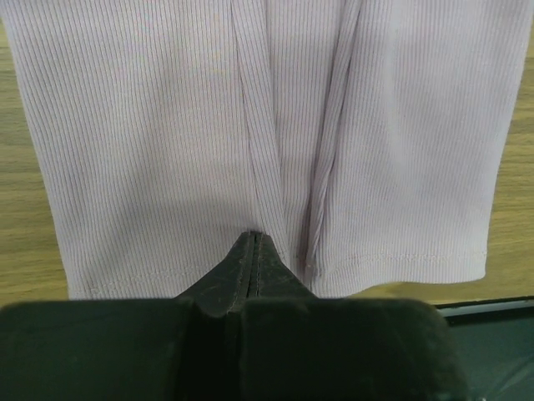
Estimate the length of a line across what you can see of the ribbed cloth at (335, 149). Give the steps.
True size ≈ 20.3 cm
Edges: (35, 149), (502, 149)
Size in pixels = 502 - 35 = 467 px
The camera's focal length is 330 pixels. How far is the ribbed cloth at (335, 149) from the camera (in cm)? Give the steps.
Depth = focal length · true size / size in pixels = 330 · 20.3 / 467 = 14.3 cm
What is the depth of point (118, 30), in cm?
11.4
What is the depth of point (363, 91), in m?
0.131
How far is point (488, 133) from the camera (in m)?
0.148
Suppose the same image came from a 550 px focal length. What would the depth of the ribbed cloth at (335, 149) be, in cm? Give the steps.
Depth = focal length · true size / size in pixels = 550 · 20.3 / 467 = 23.9 cm
